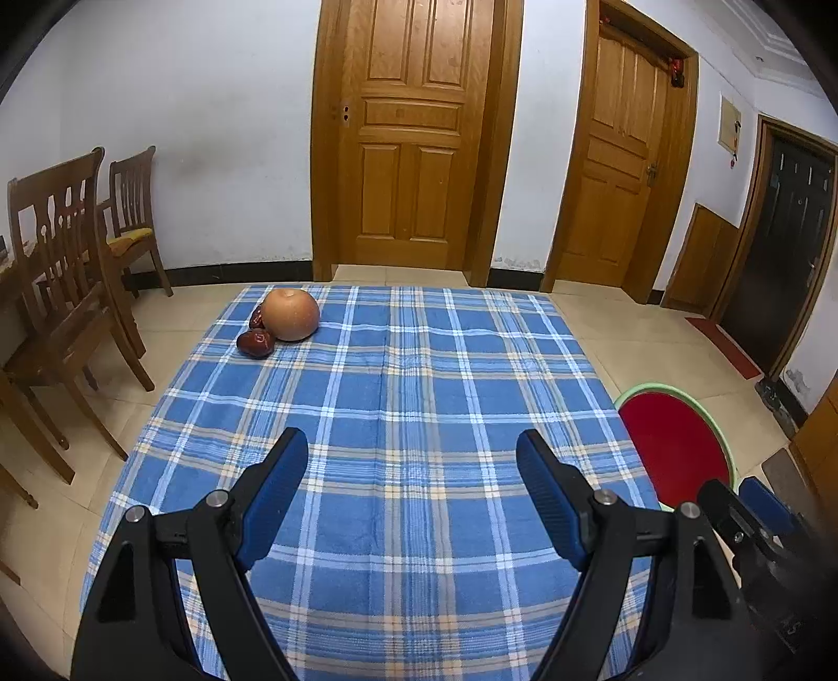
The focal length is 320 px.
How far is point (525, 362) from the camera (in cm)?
39.6
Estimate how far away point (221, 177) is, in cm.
129.7
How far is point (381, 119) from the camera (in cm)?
141.3
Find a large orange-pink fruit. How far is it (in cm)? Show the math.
Pixel: (289, 310)
Edge pixels: (290, 288), (290, 341)
Size in pixels = 341 - 288 = 53 px
Physical size ~ 6.6 cm
Distance = focal length * physical size / size in pixels = 320 * 6.6 / 53 = 39.8 cm
